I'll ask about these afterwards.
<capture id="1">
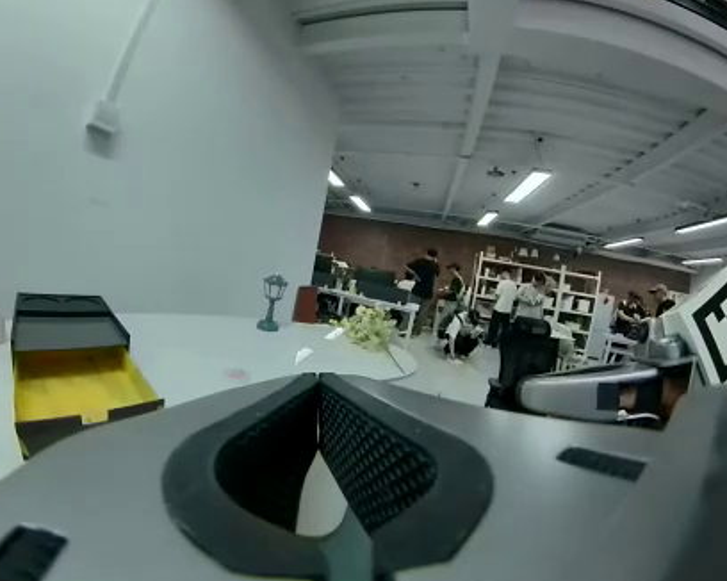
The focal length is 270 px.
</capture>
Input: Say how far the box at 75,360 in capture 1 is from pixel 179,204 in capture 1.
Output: ~83.1 cm
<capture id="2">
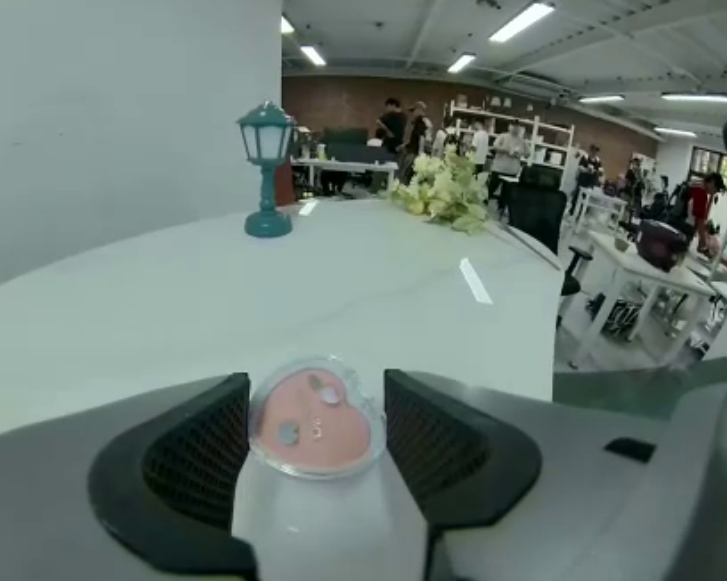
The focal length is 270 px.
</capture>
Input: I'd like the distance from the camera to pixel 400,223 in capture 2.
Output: ~47.9 cm
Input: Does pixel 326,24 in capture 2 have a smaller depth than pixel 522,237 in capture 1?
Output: yep
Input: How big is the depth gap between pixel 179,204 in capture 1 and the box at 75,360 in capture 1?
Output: ~60.7 cm
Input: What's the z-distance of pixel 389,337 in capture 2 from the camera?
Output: ~23.4 cm
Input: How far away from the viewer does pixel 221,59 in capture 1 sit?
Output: ~84.5 cm
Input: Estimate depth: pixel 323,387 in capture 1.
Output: ~10.8 cm
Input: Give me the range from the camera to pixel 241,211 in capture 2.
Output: ~126.2 cm
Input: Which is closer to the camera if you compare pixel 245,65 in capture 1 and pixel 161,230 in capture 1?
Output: pixel 161,230 in capture 1
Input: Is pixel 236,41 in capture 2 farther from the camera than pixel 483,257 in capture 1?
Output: nope
